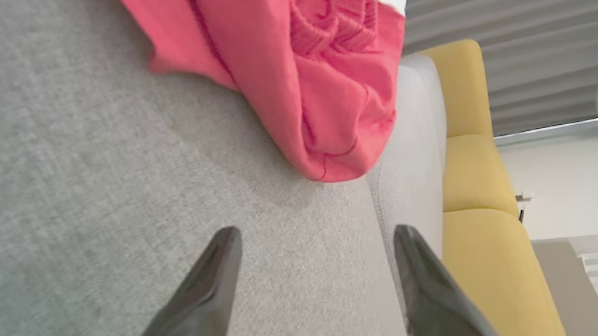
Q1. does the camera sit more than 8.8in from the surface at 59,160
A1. no

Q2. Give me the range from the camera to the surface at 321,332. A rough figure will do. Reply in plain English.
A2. Somewhere near 8in.

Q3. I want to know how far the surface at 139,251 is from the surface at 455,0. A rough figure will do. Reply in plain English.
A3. I get 148in.

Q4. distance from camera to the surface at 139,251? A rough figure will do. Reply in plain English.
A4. About 5in.

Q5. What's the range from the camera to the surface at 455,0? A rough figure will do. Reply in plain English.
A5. Close to 130in.

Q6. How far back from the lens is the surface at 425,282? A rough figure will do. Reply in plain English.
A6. Roughly 3in.

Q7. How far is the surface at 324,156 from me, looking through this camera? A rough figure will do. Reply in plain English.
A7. Depth: 8in.

